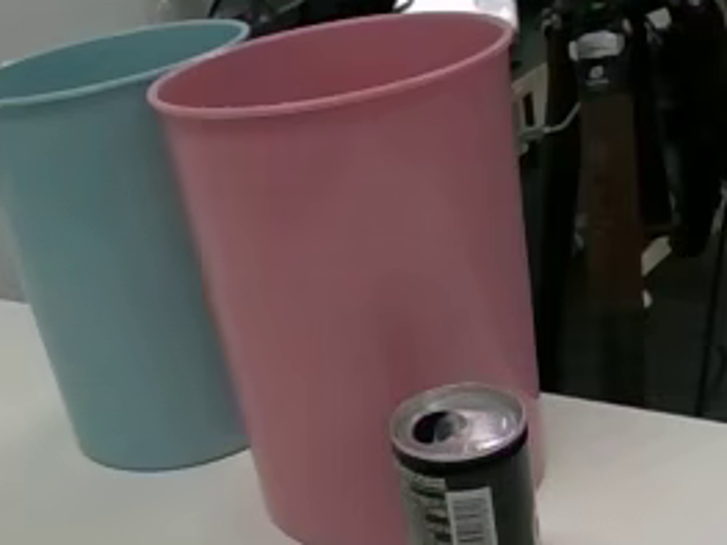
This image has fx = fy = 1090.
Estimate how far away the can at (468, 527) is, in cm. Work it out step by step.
True span ≈ 4.7 cm
Edge pixels: (411, 534), (534, 520)
Apparent span = √((534 − 411)² + (534 − 520)²) = 124 px
Depth = focal length × true span ÷ apparent span = 1090 × 4.7 ÷ 124 = 41.3 cm
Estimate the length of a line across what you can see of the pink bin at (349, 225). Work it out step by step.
True span ≈ 14.1 cm
Edge pixels: (219, 327), (522, 241)
Apparent span = √((522 − 219)² + (327 − 241)²) = 315 px
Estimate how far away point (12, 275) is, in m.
1.931
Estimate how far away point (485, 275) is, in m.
0.468
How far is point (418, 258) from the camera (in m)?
0.447
